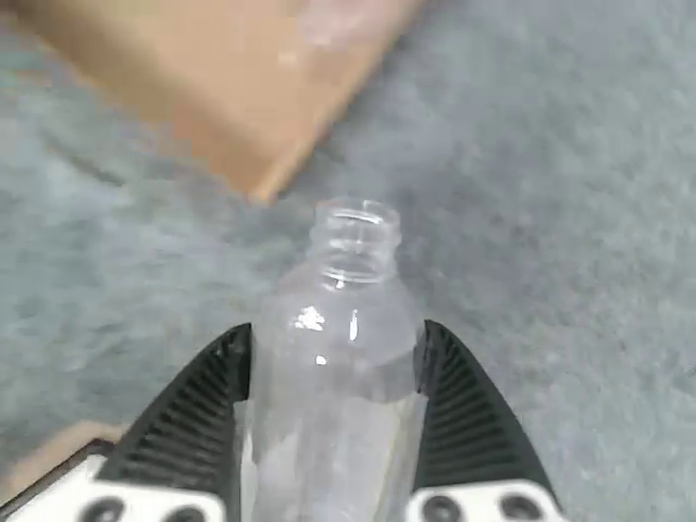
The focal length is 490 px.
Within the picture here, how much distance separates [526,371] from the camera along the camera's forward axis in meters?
0.284

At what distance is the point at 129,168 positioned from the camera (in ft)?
0.756

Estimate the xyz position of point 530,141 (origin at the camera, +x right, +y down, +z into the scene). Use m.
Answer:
(0.094, -0.066, 0.269)

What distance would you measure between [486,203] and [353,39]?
0.109 metres

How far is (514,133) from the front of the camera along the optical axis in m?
0.267

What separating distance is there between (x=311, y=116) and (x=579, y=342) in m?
0.199

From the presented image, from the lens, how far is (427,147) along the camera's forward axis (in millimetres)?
258

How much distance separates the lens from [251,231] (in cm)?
24.5

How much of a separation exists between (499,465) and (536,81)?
236 mm

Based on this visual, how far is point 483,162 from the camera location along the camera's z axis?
26.5 cm

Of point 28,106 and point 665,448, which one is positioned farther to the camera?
point 665,448

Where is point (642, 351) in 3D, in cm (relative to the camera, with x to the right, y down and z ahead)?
(17.3, 5.5, 29.9)

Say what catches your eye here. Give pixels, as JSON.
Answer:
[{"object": "clear uncapped bottle", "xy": [353, 262]}]

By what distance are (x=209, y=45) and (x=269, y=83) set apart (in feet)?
0.104

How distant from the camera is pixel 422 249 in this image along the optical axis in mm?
263

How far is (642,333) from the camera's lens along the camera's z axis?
0.976ft
